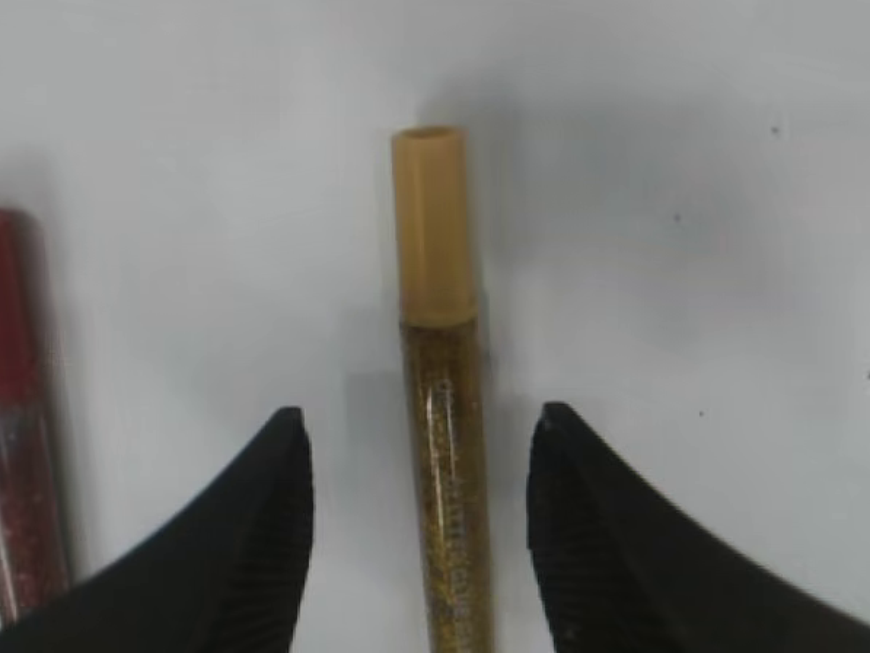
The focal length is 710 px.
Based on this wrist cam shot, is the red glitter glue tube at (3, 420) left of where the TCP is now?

yes

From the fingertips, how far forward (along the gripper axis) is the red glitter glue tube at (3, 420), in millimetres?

19

